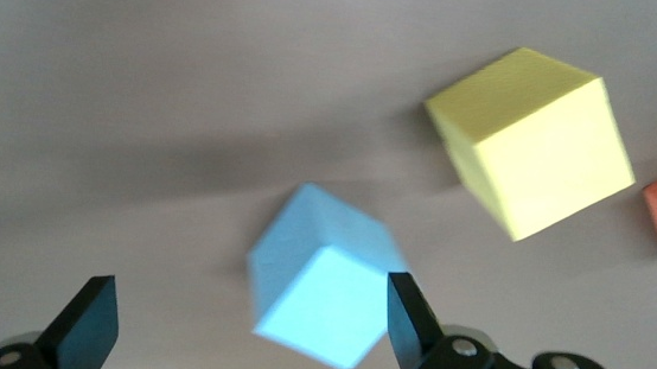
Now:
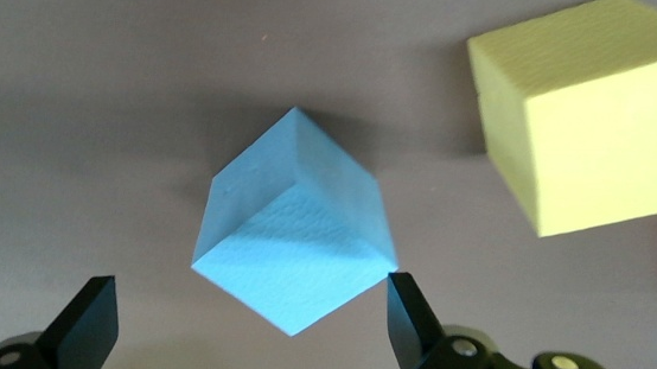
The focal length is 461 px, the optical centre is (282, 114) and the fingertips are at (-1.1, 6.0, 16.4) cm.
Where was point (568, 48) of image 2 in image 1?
[498, 96]
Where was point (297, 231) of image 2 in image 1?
[333, 283]
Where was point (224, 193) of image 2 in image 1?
[266, 265]
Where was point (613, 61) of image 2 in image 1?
[533, 101]
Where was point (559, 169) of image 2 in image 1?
[514, 188]
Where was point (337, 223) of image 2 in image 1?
[364, 268]
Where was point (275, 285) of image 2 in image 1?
[327, 330]
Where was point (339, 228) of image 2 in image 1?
[367, 272]
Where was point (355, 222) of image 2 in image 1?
[376, 263]
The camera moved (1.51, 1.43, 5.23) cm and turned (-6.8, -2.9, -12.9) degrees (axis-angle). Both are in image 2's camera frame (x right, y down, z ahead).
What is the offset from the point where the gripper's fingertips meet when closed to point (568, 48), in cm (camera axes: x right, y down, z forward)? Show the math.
Same point in image 1: (498, 96)
Lens distortion: small
Corrected for the turn = (498, 96) rotated by (6.8, 2.9, 12.9) degrees = (533, 93)
Parallax in y = 93 - 48 = 45 px
Pixels from centre = 93 - 114 = -21 px
Depth = (focal length * move down - pixels from centre * move ahead) / parallax = (461 * 1.43 - (-21) * 5.23) / 45 = (659.23 - (-109.83)) / 45 = 769.06 / 45 = 17.1 cm
Right of the camera = (x - centre x) * depth / focal length = (568 - 282) * 17.1 / 461 = 10.6 cm
Down from the camera = (y - centre y) * depth / focal length = (48 - 114) * 17.1 / 461 = -2.4 cm
Offset = (right, down, depth) - fingertips = (10.6, -2.4, 17.1) - (-1.1, 6.0, 16.4) = (11.7, -8.4, 0.7) cm
Between the fingers? no
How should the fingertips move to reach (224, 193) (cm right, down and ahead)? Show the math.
Same point in image 1: (266, 265)
Lens distortion: small
Corrected for the turn = (266, 265) rotated by (6.8, 2.9, 12.9) degrees = (263, 202)
Parallax in x = 263 - 224 = 39 px
Pixels from centre = 263 - 282 = -19 px
Depth = (focal length * move right - pixels from centre * move ahead) / parallax = (461 * 1.51 - (-19) * 5.23) / 39 = (696.11 - (-99.37)) / 39 = 795.48 / 39 = 20.4 cm
Right of the camera = (x - centre x) * depth / focal length = (224 - 282) * 20.4 / 461 = -2.6 cm
Down from the camera = (y - centre y) * depth / focal length = (193 - 114) * 20.4 / 461 = 3.5 cm
Offset = (right, down, depth) - fingertips = (-2.6, 3.5, 20.4) - (-1.1, 6.0, 16.4) = (-1.5, -2.5, 4.0) cm
Between the fingers? no
